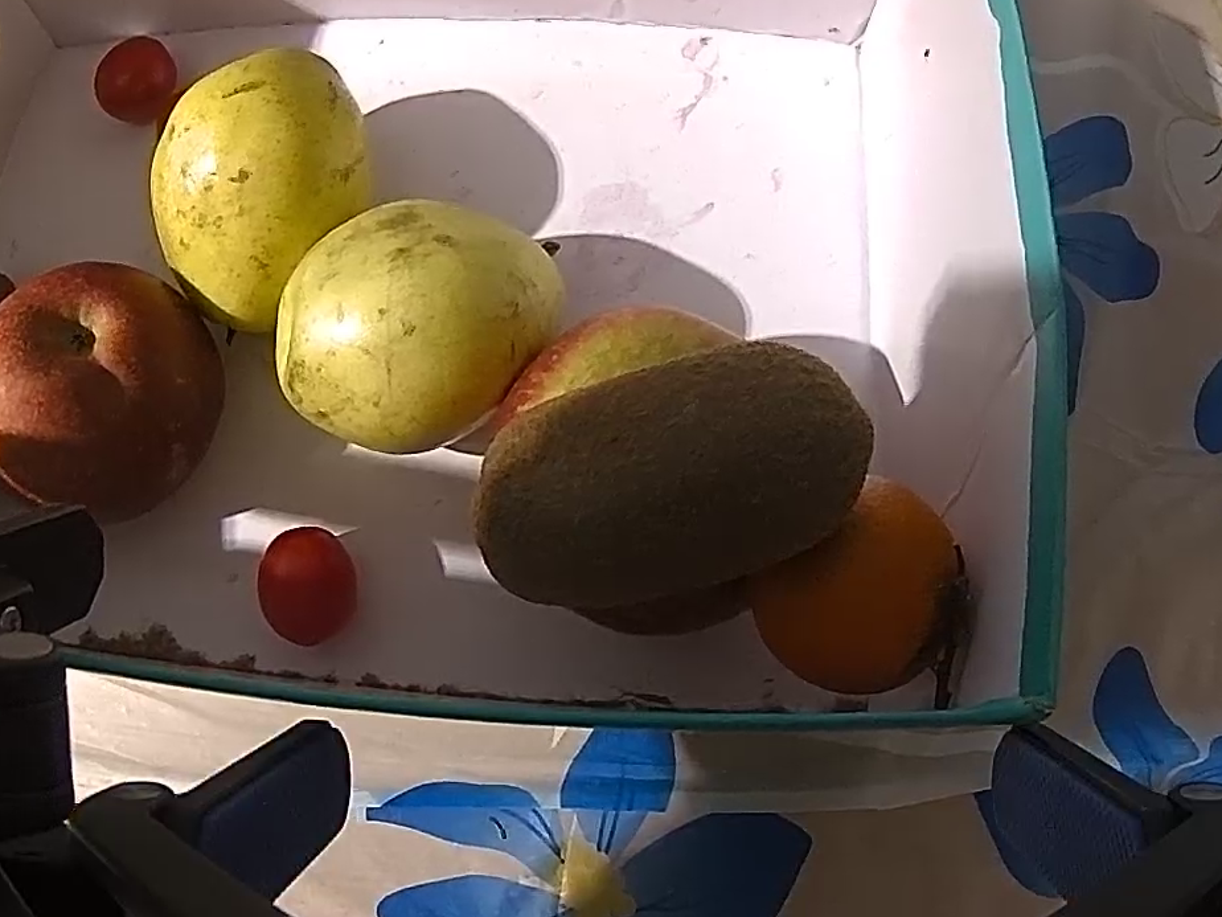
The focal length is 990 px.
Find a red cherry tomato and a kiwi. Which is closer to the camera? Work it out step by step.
Red cherry tomato: pixel (306, 574), depth ≈ 21.8 cm
Kiwi: pixel (688, 473), depth ≈ 14.9 cm
Compare the depths: 14.9 < 21.8
Closer to the camera: kiwi
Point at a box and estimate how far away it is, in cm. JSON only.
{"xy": [672, 7], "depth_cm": 27.0}
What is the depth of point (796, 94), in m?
0.274
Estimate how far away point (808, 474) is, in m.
0.150
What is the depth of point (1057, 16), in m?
0.286
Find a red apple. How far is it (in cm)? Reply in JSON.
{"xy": [93, 377], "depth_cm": 19.5}
